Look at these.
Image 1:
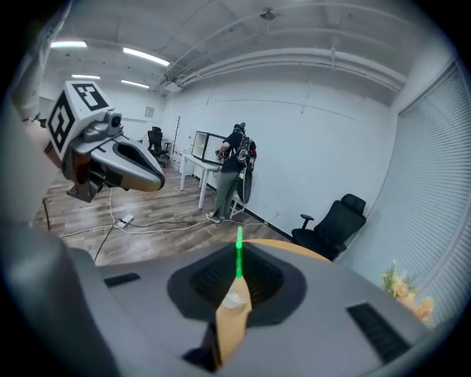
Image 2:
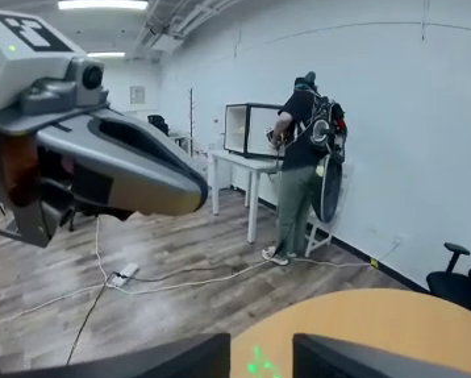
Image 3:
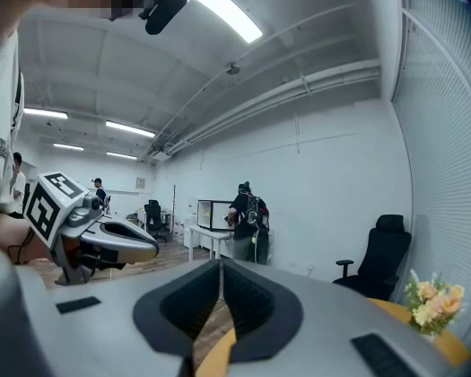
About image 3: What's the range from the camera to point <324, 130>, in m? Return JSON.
{"value_m": 1.71}
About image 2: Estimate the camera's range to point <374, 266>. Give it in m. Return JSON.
{"value_m": 1.53}
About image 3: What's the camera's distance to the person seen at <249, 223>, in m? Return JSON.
{"value_m": 1.53}
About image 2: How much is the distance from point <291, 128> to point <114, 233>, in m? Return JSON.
{"value_m": 2.00}
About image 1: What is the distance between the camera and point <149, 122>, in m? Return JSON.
{"value_m": 4.06}
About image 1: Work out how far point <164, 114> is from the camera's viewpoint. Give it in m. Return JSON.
{"value_m": 4.68}
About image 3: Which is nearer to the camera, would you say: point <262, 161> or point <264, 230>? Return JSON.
{"value": "point <264, 230>"}
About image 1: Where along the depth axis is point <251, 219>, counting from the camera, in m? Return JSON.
{"value_m": 2.07}
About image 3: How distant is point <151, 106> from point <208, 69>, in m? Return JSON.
{"value_m": 1.79}
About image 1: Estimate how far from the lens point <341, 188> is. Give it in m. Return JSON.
{"value_m": 1.23}
